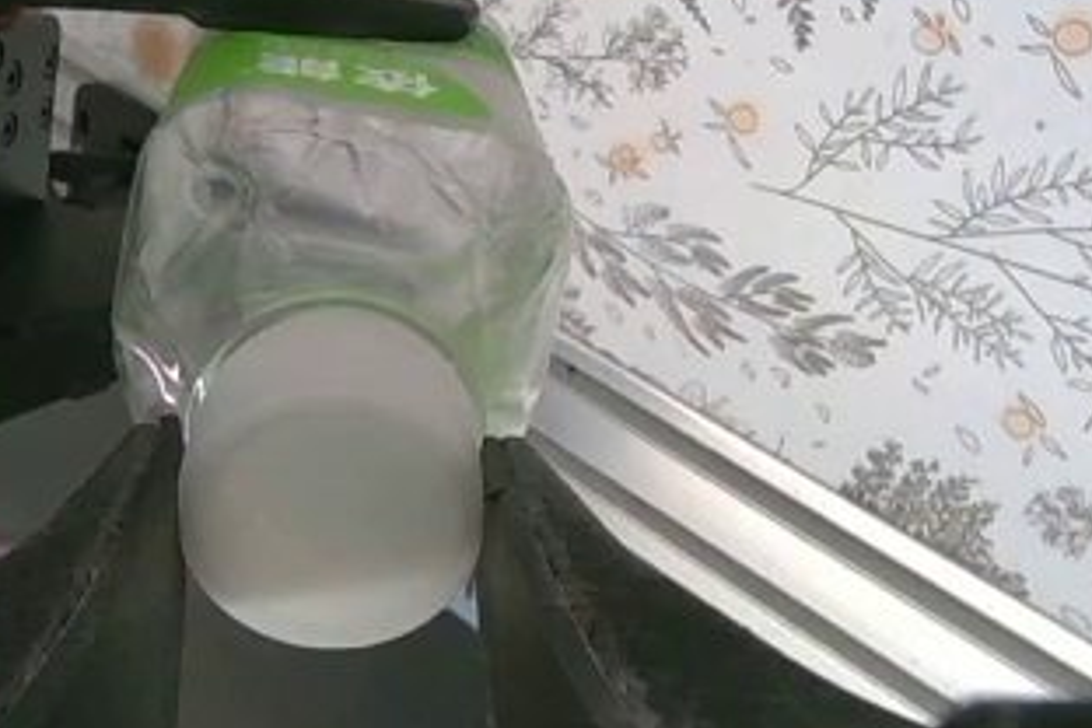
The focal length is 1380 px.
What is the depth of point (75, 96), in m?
0.612
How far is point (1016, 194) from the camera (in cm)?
33.3
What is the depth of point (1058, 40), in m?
0.318
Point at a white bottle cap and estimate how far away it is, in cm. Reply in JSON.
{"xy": [330, 477], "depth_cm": 14.7}
